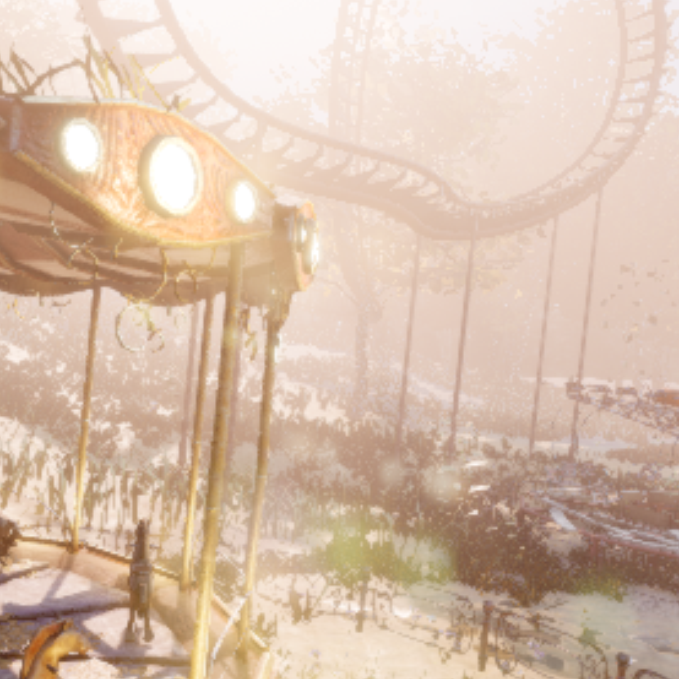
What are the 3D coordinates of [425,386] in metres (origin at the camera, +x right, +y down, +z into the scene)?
(6.53, 3.91, 63.19)

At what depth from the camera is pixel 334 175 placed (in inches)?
811

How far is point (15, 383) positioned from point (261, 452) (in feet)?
82.7

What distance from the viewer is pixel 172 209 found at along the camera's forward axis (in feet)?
12.9

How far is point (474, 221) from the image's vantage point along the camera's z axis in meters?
26.9

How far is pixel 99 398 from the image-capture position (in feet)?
105

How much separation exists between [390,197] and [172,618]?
55.5 feet

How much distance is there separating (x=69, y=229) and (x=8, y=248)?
3.29 meters

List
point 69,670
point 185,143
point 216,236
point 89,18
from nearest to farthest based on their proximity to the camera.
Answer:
point 185,143
point 216,236
point 69,670
point 89,18

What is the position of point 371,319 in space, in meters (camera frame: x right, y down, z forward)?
(1.78, -1.08, 50.29)

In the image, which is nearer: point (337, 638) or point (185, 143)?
point (185, 143)

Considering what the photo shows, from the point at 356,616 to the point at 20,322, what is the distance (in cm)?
3549

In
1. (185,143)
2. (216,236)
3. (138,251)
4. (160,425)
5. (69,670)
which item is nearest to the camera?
(185,143)

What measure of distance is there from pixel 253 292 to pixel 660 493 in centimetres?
2009

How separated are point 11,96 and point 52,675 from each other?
10.7 ft

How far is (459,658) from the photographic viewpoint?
11231 millimetres

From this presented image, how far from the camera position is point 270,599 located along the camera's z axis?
12.4 metres

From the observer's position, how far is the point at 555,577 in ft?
52.6

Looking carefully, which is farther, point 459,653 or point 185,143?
point 459,653

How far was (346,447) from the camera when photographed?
2909 centimetres

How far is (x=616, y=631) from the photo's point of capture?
13.6m

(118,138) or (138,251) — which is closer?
(118,138)

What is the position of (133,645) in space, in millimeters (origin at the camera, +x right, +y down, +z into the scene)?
(-1900, 2812, 6864)
